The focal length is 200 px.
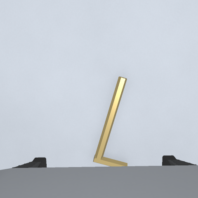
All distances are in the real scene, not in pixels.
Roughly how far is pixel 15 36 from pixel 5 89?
0.034 m

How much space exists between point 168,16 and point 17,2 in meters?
0.090

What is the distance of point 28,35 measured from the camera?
11.9 centimetres

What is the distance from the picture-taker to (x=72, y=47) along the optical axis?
0.120 m

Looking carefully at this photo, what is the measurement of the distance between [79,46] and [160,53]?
1.96 inches

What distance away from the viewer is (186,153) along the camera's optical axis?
13.2 centimetres

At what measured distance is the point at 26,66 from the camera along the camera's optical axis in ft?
0.403

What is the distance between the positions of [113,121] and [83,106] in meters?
0.022

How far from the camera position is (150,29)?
11.8 cm

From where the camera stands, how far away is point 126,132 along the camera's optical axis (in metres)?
0.130

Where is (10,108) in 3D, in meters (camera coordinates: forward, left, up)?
(0.128, 0.058, -0.006)

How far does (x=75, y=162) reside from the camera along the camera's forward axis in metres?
0.134

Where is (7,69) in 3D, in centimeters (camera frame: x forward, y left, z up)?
(12.3, 5.7, 1.8)

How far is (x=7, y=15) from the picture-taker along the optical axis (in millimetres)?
118

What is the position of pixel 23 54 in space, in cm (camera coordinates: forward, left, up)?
(12.2, 4.6, 2.8)

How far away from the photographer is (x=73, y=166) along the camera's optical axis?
5.30 inches
